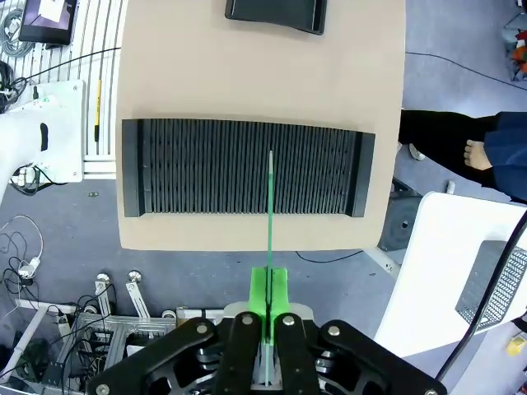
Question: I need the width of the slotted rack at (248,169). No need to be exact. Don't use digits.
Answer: seven inches

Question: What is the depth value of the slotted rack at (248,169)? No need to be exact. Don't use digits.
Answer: twenty-two inches

